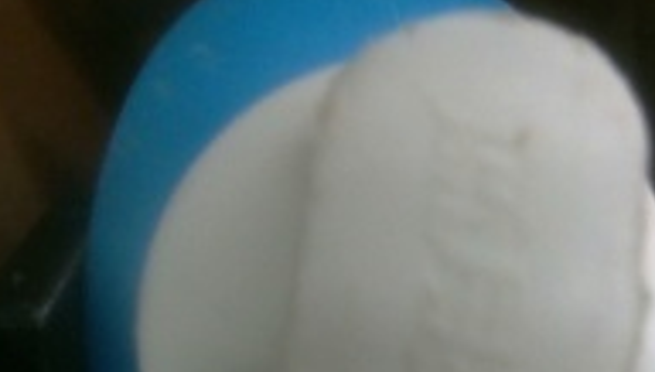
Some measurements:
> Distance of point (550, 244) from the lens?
Point (550, 244) sits about 6.2 centimetres away.
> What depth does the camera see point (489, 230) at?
About 6.1 centimetres.
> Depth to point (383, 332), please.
6.0 centimetres from the camera.
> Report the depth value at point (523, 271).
That's 6.2 centimetres.
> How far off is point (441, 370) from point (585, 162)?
Somewhere around 2.1 centimetres.
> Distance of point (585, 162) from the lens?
6.3 centimetres or so.
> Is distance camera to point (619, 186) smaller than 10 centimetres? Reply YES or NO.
YES.
